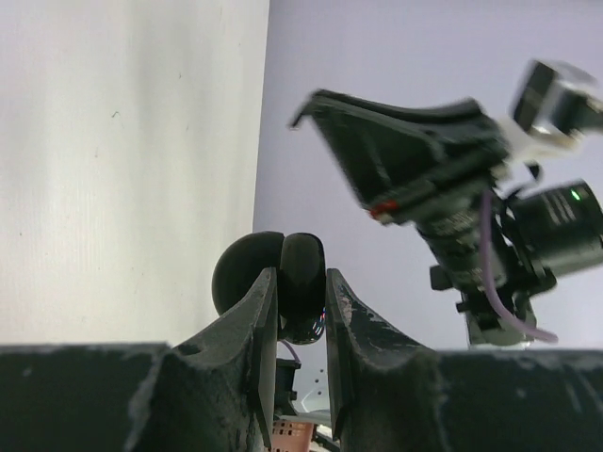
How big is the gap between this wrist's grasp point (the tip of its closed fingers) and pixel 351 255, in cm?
72.3

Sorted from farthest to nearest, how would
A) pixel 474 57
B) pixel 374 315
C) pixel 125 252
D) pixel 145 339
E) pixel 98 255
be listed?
pixel 474 57, pixel 145 339, pixel 125 252, pixel 98 255, pixel 374 315

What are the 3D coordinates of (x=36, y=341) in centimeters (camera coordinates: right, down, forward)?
(-17.2, 7.4, 23.1)

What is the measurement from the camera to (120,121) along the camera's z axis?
0.961ft

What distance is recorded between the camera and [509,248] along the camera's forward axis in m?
0.293

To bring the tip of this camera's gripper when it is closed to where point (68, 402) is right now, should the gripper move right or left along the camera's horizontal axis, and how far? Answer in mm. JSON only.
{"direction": "left", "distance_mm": 18}

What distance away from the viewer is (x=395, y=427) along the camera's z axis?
0.138ft

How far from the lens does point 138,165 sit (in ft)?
1.074

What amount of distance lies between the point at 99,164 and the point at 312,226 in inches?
24.13

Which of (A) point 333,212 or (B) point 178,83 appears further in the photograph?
(A) point 333,212

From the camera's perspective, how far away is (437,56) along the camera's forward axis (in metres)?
0.772

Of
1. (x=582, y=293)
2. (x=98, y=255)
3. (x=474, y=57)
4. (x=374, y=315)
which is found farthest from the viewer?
(x=582, y=293)

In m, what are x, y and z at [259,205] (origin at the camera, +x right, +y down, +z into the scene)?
(-0.112, -0.046, 0.865)

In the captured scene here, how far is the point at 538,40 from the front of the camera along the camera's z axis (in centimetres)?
74.7

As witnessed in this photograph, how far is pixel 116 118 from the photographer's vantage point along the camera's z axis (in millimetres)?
288

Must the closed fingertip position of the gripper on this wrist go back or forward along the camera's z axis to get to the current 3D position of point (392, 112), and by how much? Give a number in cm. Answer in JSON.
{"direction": "forward", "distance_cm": 10.6}

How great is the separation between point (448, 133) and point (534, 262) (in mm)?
128

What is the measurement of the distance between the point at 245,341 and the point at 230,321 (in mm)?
14

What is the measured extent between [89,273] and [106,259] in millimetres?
21

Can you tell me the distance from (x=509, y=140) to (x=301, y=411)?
0.485 m

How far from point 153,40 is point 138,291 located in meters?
0.233

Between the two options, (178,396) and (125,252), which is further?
(125,252)

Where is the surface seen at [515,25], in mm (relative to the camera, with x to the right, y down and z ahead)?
(429, -410, 747)

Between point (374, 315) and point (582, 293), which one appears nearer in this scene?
point (374, 315)

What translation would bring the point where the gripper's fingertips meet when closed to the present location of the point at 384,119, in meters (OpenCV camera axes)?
(0.052, -0.088, 0.087)

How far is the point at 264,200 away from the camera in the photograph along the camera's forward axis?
861 mm

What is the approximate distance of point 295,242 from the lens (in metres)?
0.150
